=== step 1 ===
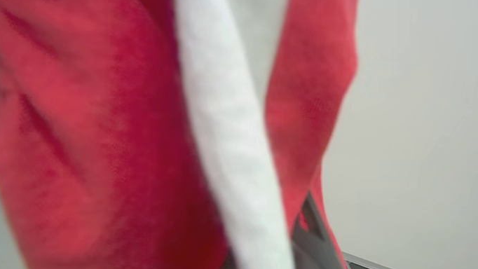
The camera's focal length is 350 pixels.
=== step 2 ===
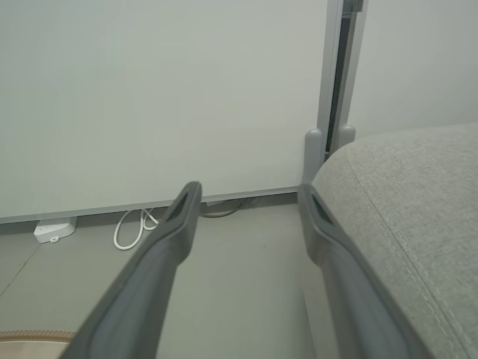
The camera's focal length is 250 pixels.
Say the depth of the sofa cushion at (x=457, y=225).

16.0cm

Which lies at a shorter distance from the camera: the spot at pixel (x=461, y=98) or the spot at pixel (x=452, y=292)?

the spot at pixel (x=452, y=292)

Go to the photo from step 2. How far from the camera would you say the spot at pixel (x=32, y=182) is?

59.6cm

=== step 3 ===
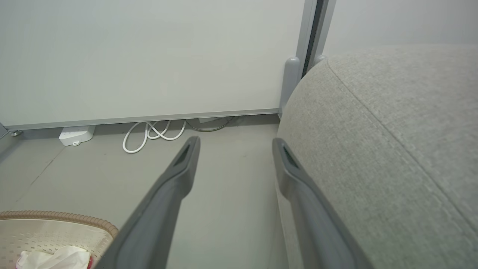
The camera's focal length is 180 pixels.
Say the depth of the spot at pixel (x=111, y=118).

57.2cm

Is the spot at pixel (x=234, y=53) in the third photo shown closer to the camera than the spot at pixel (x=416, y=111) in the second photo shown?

yep

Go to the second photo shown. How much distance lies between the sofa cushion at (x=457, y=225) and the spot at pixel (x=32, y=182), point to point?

78.8cm

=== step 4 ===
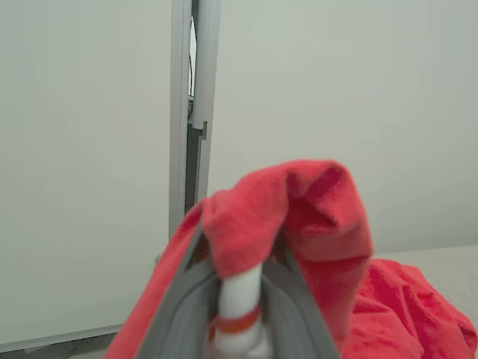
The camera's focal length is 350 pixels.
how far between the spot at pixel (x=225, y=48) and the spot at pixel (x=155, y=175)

25.5cm

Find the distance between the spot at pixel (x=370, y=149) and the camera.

79.0cm

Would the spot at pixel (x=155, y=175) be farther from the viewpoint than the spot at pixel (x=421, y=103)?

nope

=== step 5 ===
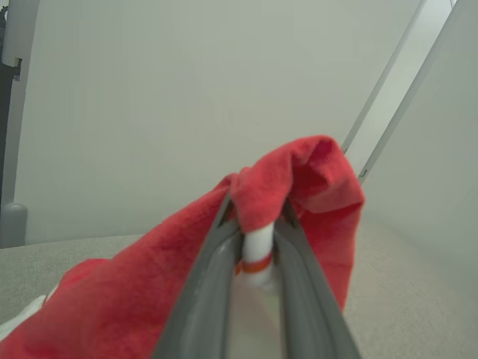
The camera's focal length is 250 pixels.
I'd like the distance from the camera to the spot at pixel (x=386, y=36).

88.0cm

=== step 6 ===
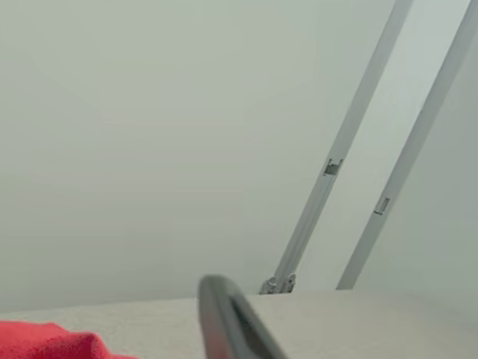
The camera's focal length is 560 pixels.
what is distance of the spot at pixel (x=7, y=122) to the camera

67.6cm

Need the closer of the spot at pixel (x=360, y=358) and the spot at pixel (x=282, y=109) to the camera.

the spot at pixel (x=360, y=358)

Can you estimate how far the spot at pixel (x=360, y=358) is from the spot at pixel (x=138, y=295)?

52.1cm

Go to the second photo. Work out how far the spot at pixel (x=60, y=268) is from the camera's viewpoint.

60.3cm

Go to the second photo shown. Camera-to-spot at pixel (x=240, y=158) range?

59.4cm

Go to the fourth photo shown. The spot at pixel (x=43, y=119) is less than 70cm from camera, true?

yep

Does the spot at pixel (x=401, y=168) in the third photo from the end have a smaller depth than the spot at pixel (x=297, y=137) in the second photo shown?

nope

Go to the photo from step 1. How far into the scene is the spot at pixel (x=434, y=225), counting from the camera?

56.5cm

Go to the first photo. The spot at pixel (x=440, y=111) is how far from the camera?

50.7cm

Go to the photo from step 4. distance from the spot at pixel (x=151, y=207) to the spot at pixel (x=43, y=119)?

23.0cm

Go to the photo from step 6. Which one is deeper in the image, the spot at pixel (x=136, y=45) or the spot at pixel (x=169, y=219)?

the spot at pixel (x=169, y=219)

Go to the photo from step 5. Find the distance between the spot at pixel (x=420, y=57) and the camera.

89.2cm

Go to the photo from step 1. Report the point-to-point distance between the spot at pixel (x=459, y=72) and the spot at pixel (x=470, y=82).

2.1cm

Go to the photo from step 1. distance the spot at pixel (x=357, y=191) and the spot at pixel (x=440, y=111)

21.1cm

